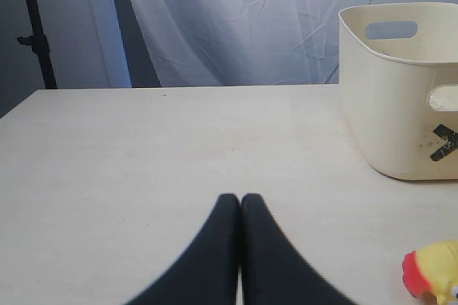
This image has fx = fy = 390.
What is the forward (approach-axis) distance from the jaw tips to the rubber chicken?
about 0.132 m
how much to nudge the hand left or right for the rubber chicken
right 0.157 m
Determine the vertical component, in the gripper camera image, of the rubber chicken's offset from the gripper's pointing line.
down 0.136 m
